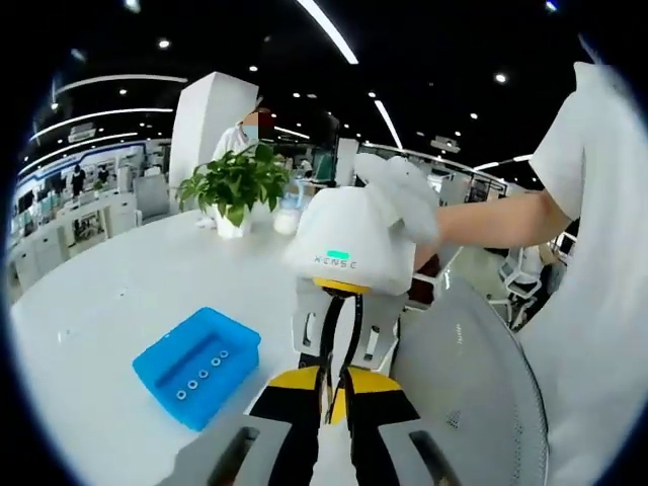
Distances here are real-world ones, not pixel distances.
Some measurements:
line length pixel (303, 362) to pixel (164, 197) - 2712 mm
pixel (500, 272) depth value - 1816 mm
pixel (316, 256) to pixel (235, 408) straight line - 255 mm
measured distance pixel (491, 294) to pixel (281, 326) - 3027 mm
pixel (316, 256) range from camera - 94 mm
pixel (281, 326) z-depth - 370 mm
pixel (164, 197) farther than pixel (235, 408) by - 1607 mm
